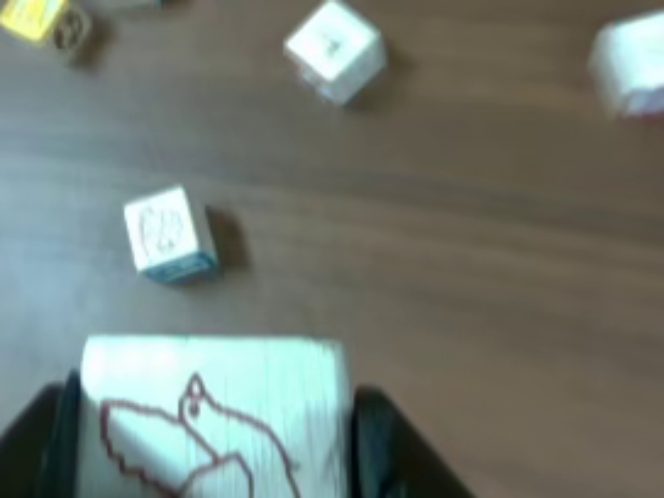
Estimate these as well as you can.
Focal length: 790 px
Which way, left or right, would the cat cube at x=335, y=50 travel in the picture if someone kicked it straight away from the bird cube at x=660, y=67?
left

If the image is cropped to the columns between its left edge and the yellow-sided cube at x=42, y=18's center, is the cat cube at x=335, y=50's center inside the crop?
no

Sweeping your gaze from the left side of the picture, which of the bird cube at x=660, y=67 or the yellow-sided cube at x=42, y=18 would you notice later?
the bird cube

